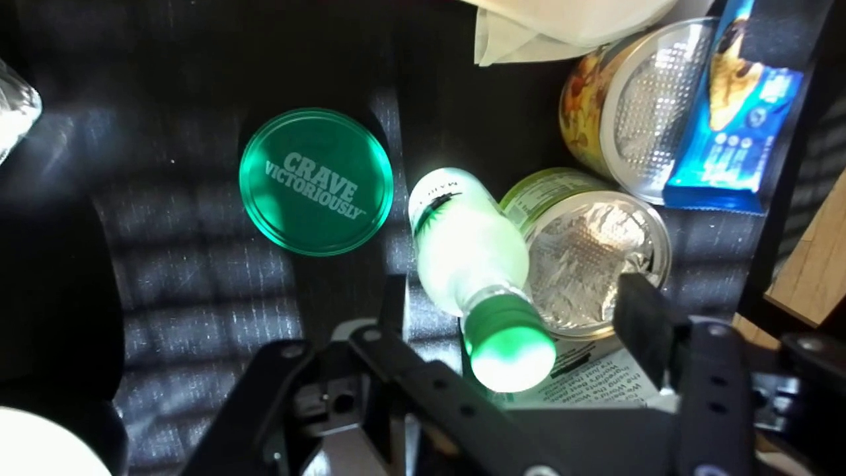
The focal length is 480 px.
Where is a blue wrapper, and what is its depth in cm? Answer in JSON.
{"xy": [747, 91], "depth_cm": 20.9}
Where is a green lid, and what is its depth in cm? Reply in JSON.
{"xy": [315, 177], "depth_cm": 27.8}
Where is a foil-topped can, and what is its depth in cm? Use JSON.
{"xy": [18, 94], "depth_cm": 23.8}
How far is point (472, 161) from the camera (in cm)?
29.0
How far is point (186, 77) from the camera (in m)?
0.262
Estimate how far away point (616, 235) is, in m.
0.245
